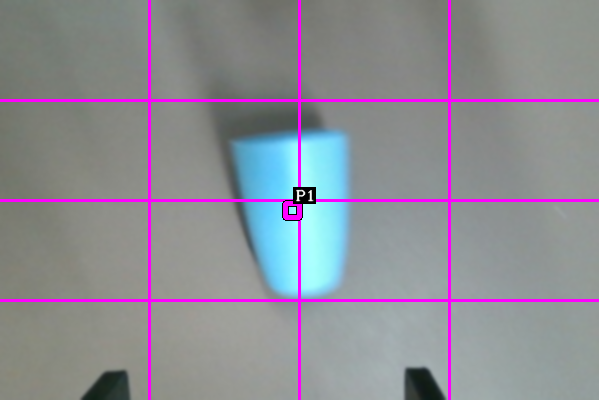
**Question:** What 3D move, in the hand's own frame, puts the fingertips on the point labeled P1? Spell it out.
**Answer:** Right by one centimetre; up by four centimetres; forward by fifteen centimetres.

